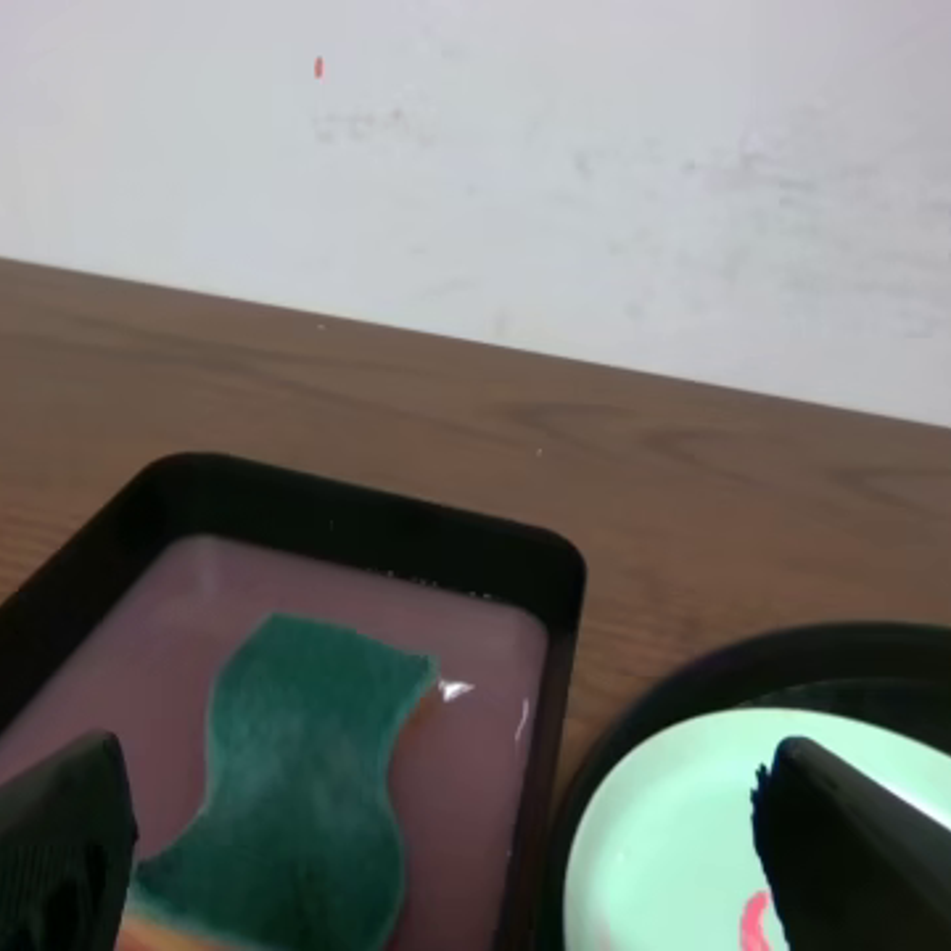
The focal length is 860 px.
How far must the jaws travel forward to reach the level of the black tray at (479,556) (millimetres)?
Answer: 241 millimetres
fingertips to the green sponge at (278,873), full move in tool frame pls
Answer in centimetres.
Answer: 4.4 centimetres left, then 12.1 centimetres down, then 8.6 centimetres forward
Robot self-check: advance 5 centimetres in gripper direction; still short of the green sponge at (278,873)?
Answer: yes
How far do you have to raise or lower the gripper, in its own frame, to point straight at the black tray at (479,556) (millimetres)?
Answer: 117 millimetres down
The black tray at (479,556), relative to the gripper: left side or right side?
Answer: right
